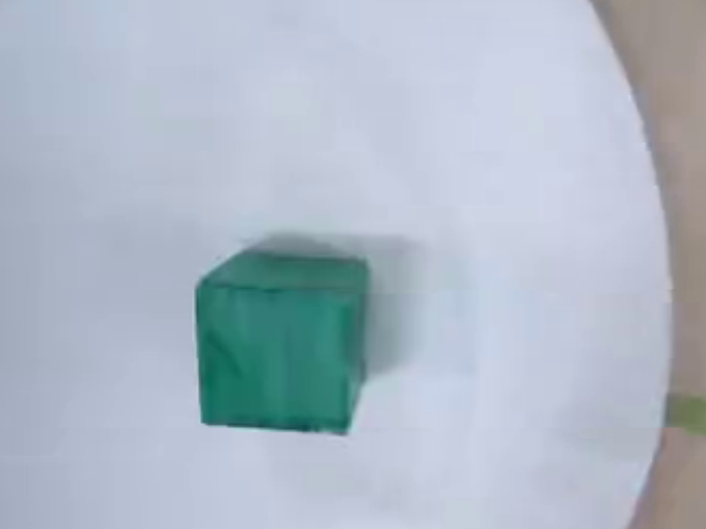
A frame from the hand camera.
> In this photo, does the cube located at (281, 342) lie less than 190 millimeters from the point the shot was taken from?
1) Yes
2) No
1)
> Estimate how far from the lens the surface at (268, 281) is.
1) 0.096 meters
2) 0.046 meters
1)
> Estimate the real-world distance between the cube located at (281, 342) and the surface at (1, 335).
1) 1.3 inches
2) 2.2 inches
2)
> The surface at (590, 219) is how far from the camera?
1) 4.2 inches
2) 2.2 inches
1)
